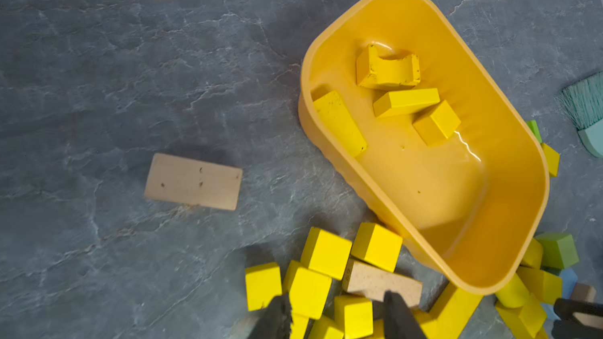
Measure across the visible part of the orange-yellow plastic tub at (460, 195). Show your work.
Actual size ≈ 24.3 cm
Edge pixels: (330, 24), (525, 247)
Apparent size = √((525 - 330)² + (247 - 24)²) = 296 px
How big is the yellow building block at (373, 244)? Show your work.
Actual size ≈ 3.9 cm
Edge pixels: (356, 237), (398, 254)
Apparent size = √((398 - 356)² + (254 - 237)²) = 45 px
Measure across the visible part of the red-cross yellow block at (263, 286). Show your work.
Actual size ≈ 2.6 cm
Edge pixels: (246, 288), (281, 284)
Apparent size = √((281 - 246)² + (288 - 284)²) = 35 px
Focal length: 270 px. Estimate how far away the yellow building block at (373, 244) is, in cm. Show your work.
Distance from the camera = focal length × actual size / apparent size = 270 × 3.9 / 45 = 23.4 cm
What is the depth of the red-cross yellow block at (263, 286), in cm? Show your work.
Distance from the camera = focal length × actual size / apparent size = 270 × 2.6 / 35 = 20.1 cm
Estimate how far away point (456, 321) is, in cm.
26.0
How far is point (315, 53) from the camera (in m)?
0.201
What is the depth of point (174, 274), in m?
0.204
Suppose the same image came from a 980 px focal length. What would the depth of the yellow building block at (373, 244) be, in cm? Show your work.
Distance from the camera = focal length × actual size / apparent size = 980 × 3.9 / 45 = 84.9 cm
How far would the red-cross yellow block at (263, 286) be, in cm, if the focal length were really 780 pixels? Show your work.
Distance from the camera = focal length × actual size / apparent size = 780 × 2.6 / 35 = 57.9 cm
